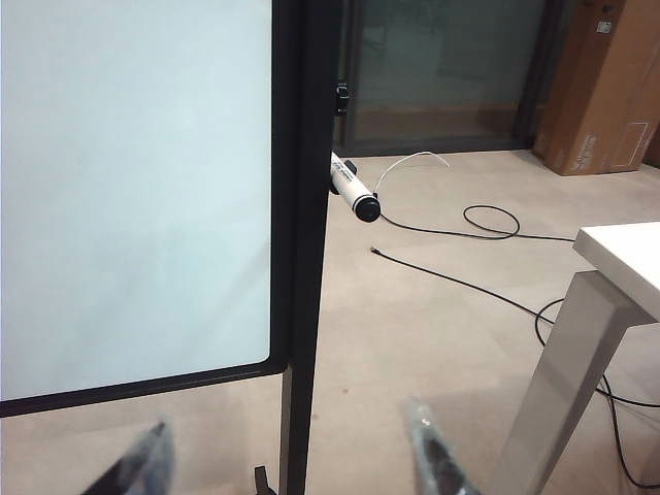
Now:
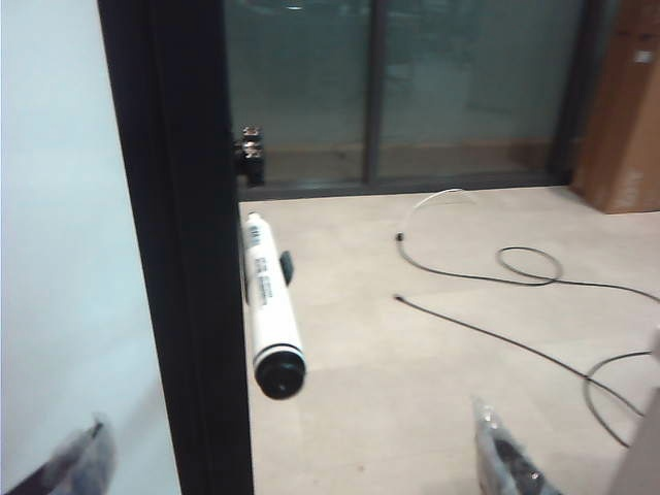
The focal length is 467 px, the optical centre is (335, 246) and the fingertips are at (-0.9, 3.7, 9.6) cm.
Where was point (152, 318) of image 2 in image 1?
[272, 188]
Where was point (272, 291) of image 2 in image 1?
[351, 175]
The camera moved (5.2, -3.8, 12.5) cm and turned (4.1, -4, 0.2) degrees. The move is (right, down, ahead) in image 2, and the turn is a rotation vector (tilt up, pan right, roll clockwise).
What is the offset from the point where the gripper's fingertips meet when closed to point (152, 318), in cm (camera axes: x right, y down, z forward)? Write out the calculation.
Match in image 1: (272, 188)
Lens distortion: small
Without the rotation = (272, 188) rotated by (-4.1, 4, -0.2) degrees = (305, 222)
Parallax in x = 305 - 152 = 153 px
Pixels from centre = 305 - 335 = -30 px
Depth = (focal length * move right - pixels from centre * move ahead) / parallax = (467 * 5.2 - (-30) * 12.5) / 153 = (2428.4 - (-375)) / 153 = 2803.4 / 153 = 18.3 cm
Right of the camera = (x - centre x) * depth / focal length = (152 - 335) * 18.3 / 467 = -7.2 cm
Down from the camera = (y - centre y) * depth / focal length = (318 - 246) * 18.3 / 467 = 2.8 cm
From the fingertips = (right, down, depth) - fingertips = (-7.2, 2.8, 18.3) - (-0.9, 3.7, 9.6) = (-6.3, -0.9, 8.7) cm
Would closing now pinch that exact spot? no
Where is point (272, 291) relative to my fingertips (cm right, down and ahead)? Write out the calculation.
Match in image 1: (351, 175)
Lens distortion: small
Without the rotation = (351, 175) rotated by (-4.1, 4, -0.2) degrees = (383, 209)
Parallax in x = 383 - 272 = 111 px
Pixels from centre = 383 - 335 = 48 px
Depth = (focal length * move right - pixels from centre * move ahead) / parallax = (467 * 5.2 - 48 * 12.5) / 111 = (2428.4 - 600) / 111 = 1828.4 / 111 = 16.5 cm
Right of the camera = (x - centre x) * depth / focal length = (272 - 335) * 16.5 / 467 = -2.2 cm
Down from the camera = (y - centre y) * depth / focal length = (291 - 246) * 16.5 / 467 = 1.6 cm
From the fingertips = (right, down, depth) - fingertips = (-2.2, 1.6, 16.5) - (-0.9, 3.7, 9.6) = (-1.3, -2.1, 6.9) cm
Would closing now pinch that exact spot? no
